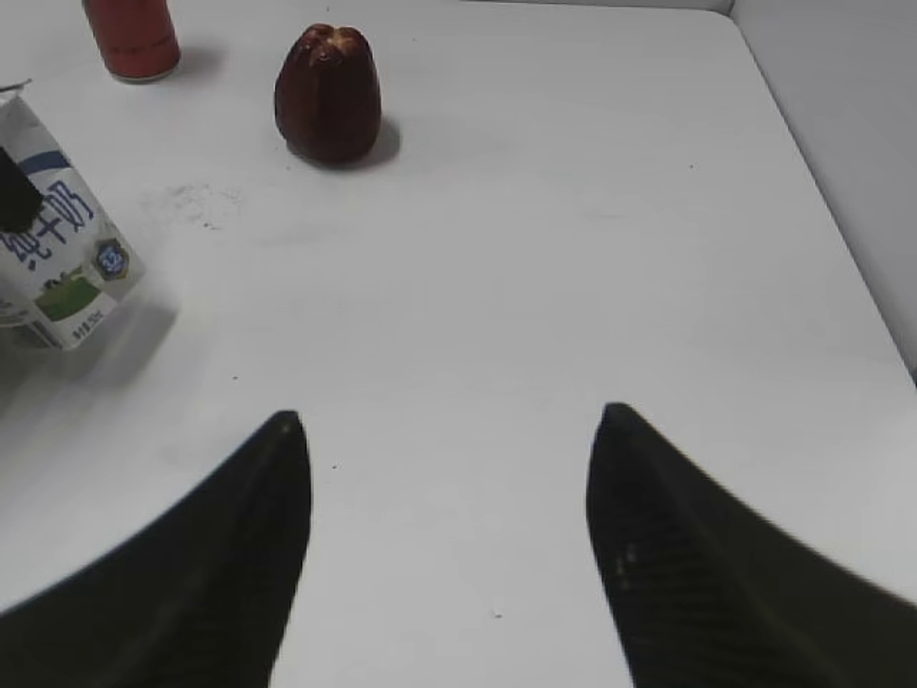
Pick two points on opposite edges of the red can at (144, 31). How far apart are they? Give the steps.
Real size ≈ 5.8 cm
Edges: (98, 46), (172, 23)
Size in pixels = √((172 − 98)² + (46 − 23)²) = 77 px
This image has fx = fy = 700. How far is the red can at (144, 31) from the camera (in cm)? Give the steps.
Depth = focal length × real size / size in pixels = 700 × 5.8 / 77 = 52.7 cm
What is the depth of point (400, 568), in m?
0.312
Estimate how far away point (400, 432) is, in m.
0.351
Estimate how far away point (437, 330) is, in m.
0.390
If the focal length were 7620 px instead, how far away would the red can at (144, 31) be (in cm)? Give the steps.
Depth = focal length × real size / size in pixels = 7620 × 5.8 / 77 = 574.0 cm
